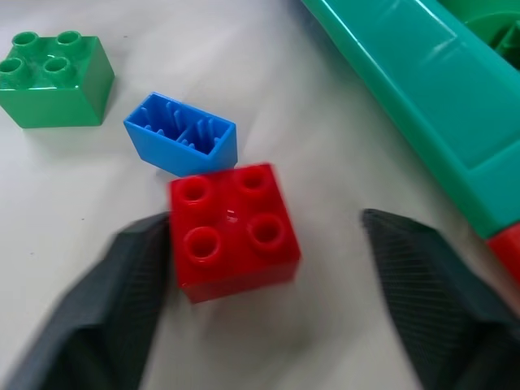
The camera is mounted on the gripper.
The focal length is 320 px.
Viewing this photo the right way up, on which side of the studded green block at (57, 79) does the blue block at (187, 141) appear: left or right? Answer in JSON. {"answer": "right"}
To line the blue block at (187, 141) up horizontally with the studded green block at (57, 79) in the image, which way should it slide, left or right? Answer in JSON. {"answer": "left"}
